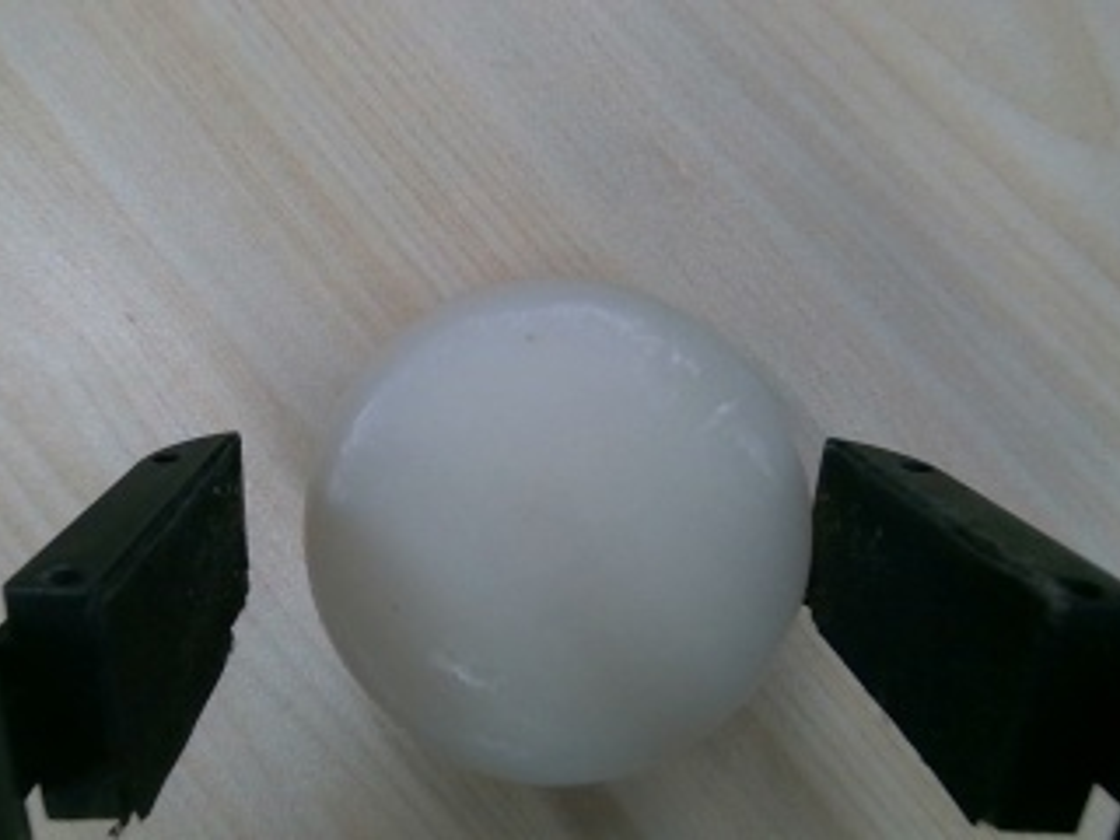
Can you estimate how wide the white ball actually is? Tell me briefly.

Maybe 63 mm.

i need the depth for the white ball
Answer in a sentence.

The depth is 92 mm.

